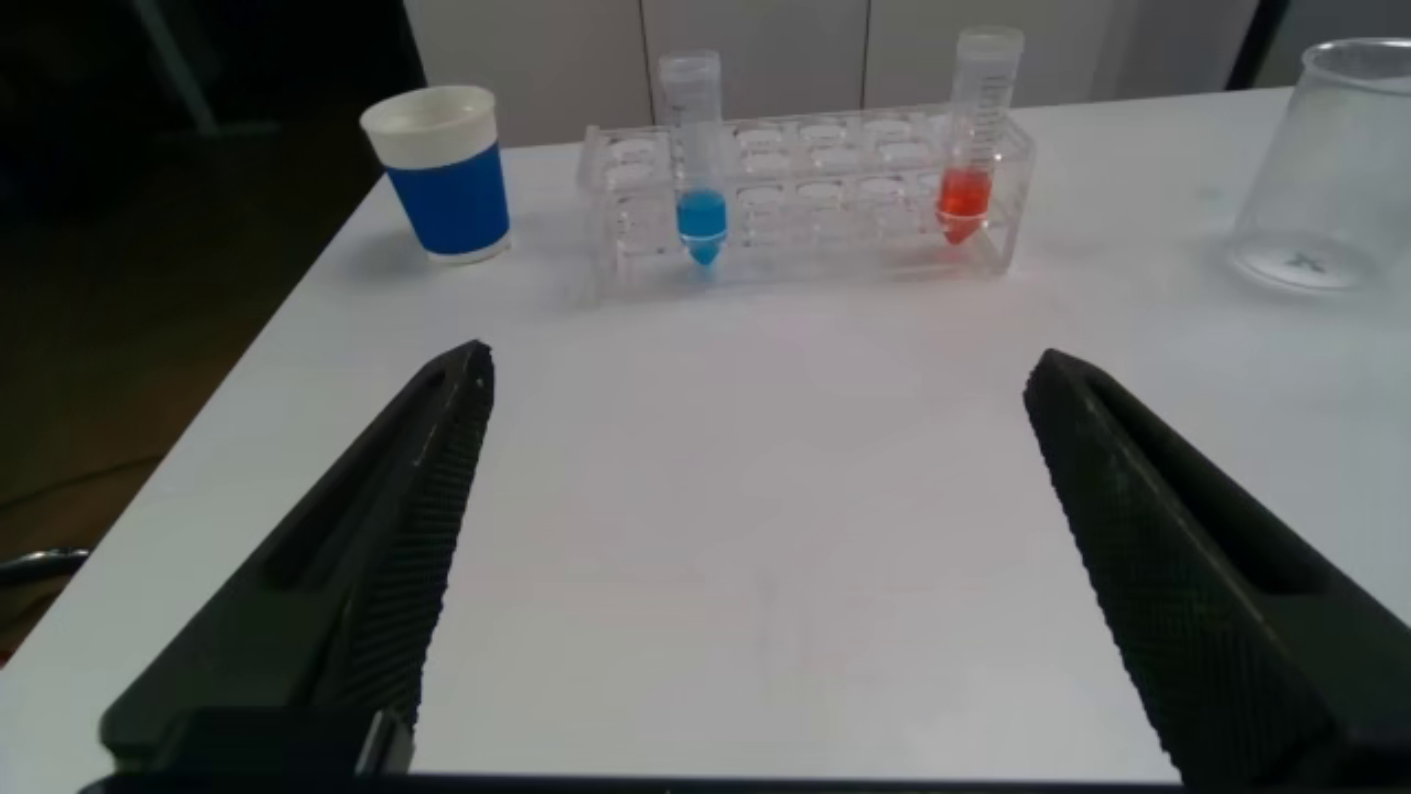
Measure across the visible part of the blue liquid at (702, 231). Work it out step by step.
Physical size ≈ 4.0 cm
Endpoints: (702, 190), (702, 263)
Apparent size = 263 - 190 = 73 px
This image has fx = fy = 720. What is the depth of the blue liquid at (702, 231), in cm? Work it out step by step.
Distance = focal length × physical size / apparent size = 720 × 4.0 / 73 = 39.5 cm
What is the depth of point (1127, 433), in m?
0.097
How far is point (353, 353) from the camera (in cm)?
39.6
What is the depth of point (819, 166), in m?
0.388
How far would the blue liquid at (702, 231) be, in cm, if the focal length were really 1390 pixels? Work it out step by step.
Distance = focal length × physical size / apparent size = 1390 × 4.0 / 73 = 76.2 cm
